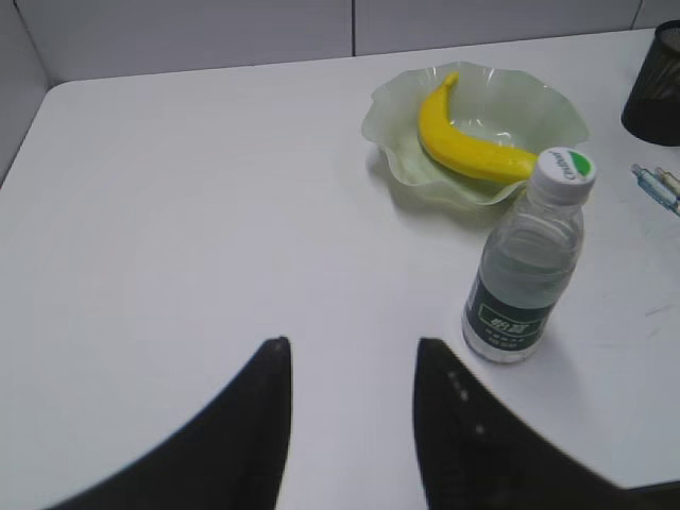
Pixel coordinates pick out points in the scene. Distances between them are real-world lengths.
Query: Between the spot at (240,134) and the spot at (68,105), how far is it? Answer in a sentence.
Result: Between the spot at (68,105) and the spot at (240,134), the distance is 22.8cm.
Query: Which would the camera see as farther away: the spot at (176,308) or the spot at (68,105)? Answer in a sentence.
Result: In this photo, of the spot at (176,308) and the spot at (68,105), the more distant one is the spot at (68,105).
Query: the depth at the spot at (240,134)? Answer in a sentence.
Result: The spot at (240,134) is at a depth of 59.1cm.
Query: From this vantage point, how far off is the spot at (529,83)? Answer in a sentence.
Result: The photo places the spot at (529,83) at a depth of 55.2cm.
